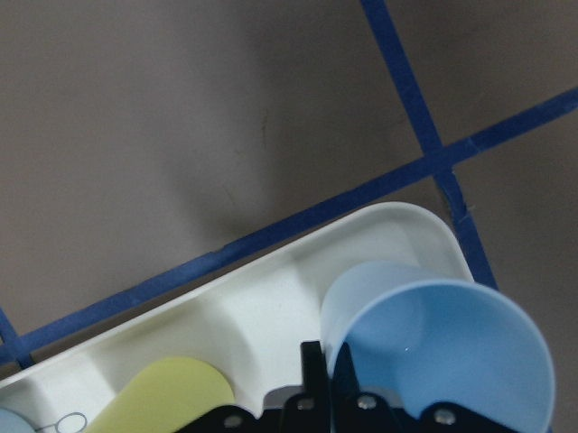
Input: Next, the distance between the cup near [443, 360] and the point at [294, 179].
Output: Roughly 108 millimeters.
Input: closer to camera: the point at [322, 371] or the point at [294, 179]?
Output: The point at [322, 371].
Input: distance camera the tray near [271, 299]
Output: Roughly 213 millimeters.
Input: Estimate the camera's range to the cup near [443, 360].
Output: Roughly 189 millimeters.
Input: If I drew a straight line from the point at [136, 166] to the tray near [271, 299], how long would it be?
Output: Roughly 93 millimeters.
